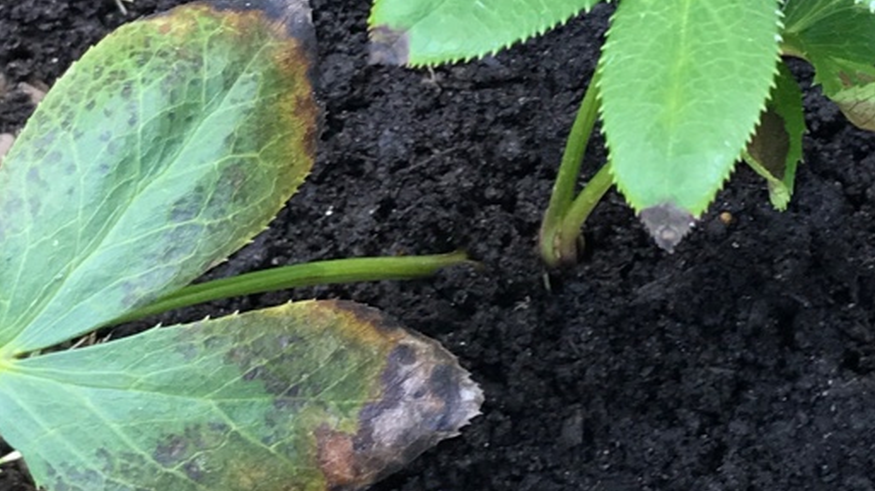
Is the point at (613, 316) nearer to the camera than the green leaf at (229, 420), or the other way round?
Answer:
The closer one is the green leaf at (229, 420).
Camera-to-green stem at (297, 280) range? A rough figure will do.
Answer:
The camera is 552 millimeters from the green stem at (297, 280).
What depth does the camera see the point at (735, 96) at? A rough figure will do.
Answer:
It's about 436 millimeters away.
